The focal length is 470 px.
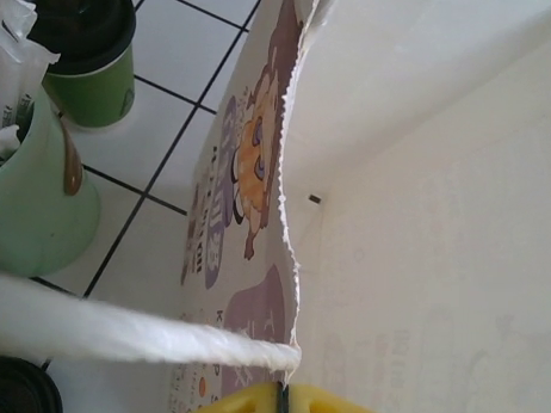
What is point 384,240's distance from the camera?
0.30 meters

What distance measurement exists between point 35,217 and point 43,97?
76mm

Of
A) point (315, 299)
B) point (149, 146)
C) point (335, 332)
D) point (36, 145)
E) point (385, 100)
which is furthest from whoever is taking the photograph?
point (149, 146)

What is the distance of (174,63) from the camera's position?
1.487 ft

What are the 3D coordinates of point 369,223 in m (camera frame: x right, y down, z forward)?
(0.063, 0.012, 0.320)

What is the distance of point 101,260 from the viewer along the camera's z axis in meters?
0.38

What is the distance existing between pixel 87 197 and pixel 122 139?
0.09 m

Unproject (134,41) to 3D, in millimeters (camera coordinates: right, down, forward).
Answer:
(-134, -156, 456)

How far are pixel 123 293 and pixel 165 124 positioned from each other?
15.5 cm

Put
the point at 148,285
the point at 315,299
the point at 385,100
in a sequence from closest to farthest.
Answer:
the point at 385,100 → the point at 315,299 → the point at 148,285

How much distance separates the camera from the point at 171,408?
311 mm

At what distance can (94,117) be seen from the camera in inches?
15.27

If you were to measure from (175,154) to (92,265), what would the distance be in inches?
4.67

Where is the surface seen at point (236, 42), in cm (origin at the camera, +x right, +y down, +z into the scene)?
(-3.8, -16.0, 47.2)

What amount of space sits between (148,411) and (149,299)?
0.275ft

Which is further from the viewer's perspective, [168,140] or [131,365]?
[168,140]

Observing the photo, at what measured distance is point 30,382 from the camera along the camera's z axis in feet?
1.01

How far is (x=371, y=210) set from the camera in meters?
0.32

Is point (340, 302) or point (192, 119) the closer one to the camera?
point (340, 302)

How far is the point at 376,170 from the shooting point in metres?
0.32

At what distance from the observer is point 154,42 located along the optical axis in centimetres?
45.9

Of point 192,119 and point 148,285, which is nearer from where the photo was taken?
point 148,285

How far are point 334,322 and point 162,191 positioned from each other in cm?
18.6
